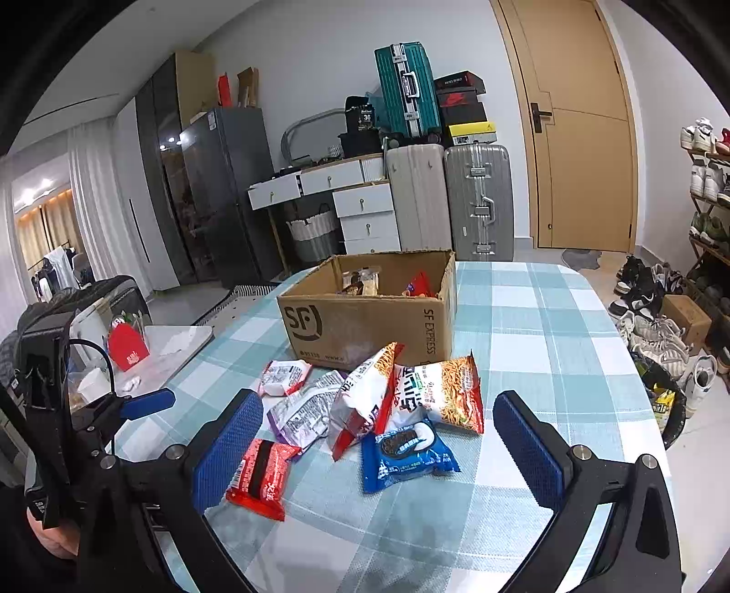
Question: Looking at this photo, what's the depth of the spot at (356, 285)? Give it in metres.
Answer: About 0.452 metres.

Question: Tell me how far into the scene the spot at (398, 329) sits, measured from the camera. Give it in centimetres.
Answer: It's about 32.4 centimetres away.

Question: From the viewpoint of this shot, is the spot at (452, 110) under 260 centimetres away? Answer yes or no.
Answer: Yes

